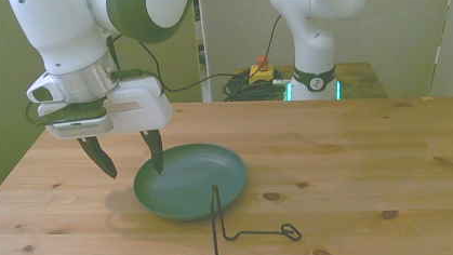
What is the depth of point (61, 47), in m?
0.535
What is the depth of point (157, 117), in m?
0.614
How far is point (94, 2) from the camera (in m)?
0.548
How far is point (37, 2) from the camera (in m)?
0.500
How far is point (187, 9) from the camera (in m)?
0.562
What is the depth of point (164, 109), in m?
0.621
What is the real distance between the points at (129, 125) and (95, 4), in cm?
17.8
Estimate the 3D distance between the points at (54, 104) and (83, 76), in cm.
8.6
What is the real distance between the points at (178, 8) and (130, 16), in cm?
6.4
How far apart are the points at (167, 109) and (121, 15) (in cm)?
16.2
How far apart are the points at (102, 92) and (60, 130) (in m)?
0.126
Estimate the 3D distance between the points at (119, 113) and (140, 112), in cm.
3.3
